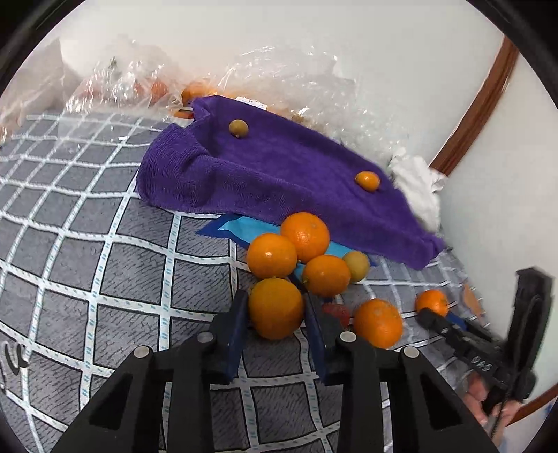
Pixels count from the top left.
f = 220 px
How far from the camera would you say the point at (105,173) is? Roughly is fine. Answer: approx. 0.13 meters
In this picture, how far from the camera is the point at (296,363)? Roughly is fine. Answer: approx. 0.11 meters
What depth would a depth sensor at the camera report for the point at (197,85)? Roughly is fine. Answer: approx. 0.29 meters
